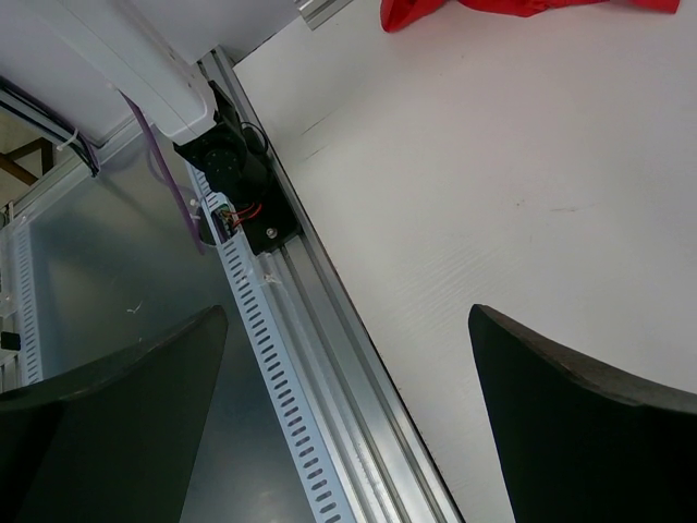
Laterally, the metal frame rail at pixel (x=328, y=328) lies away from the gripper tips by 2cm left.
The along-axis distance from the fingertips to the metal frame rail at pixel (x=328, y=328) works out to 16cm.
